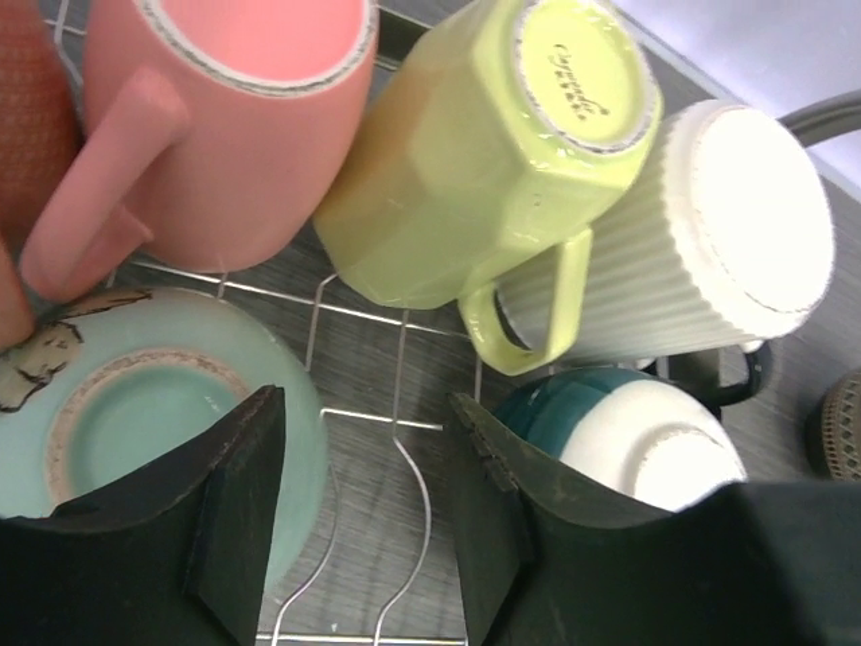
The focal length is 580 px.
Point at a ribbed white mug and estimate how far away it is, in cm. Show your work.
Pixel: (715, 241)
Edge pixels: (672, 116), (706, 349)
Size in pixels = √((706 - 672)² + (349 - 116)²) = 235 px
Physical size ≈ 8.0 cm
Depth = focal length × physical size / size in pixels = 580 × 8.0 / 235 = 19.7 cm
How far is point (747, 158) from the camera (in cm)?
19.2
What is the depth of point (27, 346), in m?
0.153
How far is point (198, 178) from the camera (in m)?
0.145
